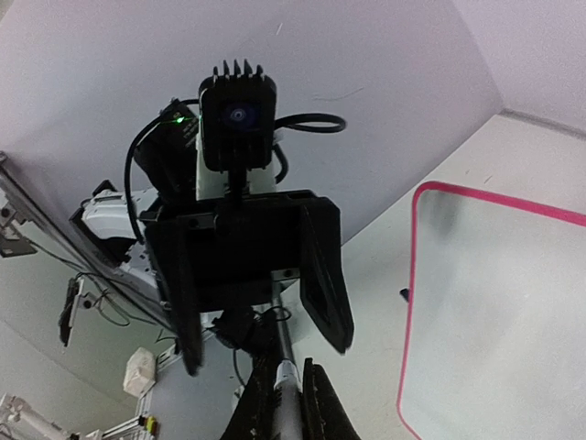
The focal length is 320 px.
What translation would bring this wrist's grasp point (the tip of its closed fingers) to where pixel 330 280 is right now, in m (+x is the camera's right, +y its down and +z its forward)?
(0.018, -0.023, 0.049)

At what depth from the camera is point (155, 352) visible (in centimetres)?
92.2

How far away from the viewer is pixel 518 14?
384 millimetres

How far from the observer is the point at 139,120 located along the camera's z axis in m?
0.572

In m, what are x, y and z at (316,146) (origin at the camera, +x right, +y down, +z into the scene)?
(0.063, -0.154, 0.644)

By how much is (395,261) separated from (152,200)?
1.462 feet

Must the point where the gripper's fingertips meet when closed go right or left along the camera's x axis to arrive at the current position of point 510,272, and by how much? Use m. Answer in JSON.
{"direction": "right", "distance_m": 0.148}

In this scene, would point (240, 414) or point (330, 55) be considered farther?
point (330, 55)

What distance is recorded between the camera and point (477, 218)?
195mm

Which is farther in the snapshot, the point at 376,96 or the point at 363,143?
the point at 363,143

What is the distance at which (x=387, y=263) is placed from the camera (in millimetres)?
586

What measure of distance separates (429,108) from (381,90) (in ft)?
0.420

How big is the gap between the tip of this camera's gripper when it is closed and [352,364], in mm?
435

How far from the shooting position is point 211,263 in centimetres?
18.7

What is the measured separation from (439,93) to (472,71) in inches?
4.65

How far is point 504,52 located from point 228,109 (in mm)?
695

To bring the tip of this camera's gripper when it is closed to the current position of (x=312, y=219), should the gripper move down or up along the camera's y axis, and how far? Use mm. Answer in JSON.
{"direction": "up", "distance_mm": 51}

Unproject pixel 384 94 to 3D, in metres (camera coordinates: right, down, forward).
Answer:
(0.207, -0.265, 0.611)

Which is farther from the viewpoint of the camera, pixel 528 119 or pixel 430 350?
pixel 528 119

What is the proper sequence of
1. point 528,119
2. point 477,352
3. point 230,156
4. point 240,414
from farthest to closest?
1. point 528,119
2. point 477,352
3. point 230,156
4. point 240,414

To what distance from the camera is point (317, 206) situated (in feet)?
0.574

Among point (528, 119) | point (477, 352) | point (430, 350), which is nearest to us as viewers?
point (477, 352)

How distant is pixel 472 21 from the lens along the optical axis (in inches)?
20.44

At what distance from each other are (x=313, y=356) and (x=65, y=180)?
0.654 meters

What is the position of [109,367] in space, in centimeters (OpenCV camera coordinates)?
(-87.8, 72.9, 128.3)

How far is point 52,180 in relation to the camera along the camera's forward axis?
0.593m

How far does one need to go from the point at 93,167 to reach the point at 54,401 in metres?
1.777
